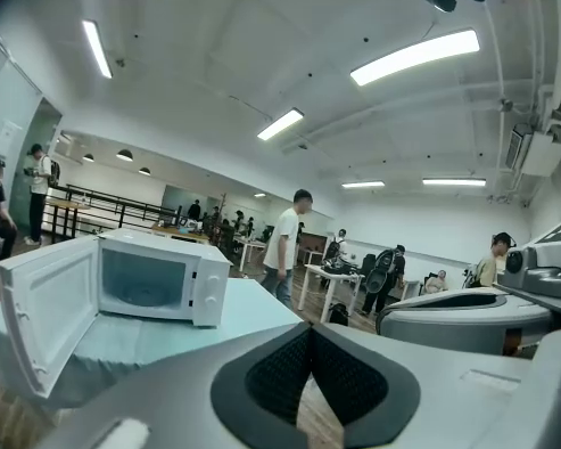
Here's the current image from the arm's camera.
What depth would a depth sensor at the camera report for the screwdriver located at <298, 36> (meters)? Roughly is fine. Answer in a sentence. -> I can't see the screwdriver here.
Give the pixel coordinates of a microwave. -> <162, 280>
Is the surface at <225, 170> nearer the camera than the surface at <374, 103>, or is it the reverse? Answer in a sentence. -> Pretty sure it's the surface at <374, 103>.
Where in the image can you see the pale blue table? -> <187, 343>
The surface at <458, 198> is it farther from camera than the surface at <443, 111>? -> yes
